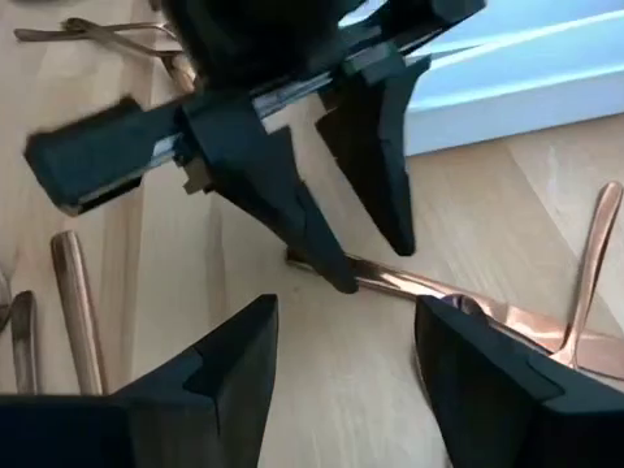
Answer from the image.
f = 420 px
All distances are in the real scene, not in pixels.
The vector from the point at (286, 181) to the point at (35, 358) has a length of 16 cm.
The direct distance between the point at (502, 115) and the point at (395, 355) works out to 16 cm.
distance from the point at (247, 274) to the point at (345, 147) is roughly 9 cm
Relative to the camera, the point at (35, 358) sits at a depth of 20 cm.
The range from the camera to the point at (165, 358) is 20 cm.
